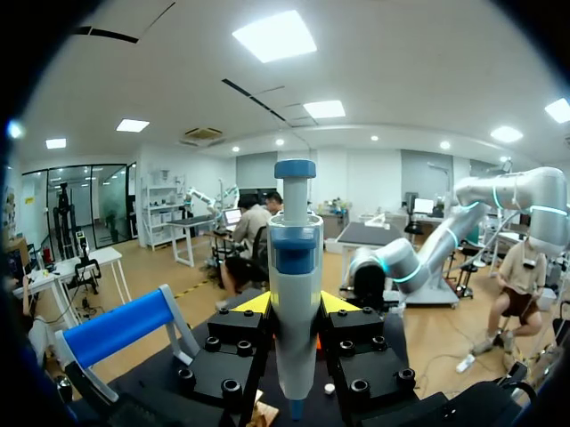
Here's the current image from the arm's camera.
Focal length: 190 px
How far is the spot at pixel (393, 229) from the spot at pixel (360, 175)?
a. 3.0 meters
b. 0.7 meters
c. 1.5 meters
a. 3.0 meters
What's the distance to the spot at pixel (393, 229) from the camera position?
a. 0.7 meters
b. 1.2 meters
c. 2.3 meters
c. 2.3 meters
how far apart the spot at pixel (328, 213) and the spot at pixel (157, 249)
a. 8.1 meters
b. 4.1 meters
b. 4.1 meters
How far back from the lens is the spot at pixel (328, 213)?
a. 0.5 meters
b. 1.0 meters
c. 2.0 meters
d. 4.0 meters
d. 4.0 meters
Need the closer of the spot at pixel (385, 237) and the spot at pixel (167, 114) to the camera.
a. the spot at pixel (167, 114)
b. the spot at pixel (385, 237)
b. the spot at pixel (385, 237)
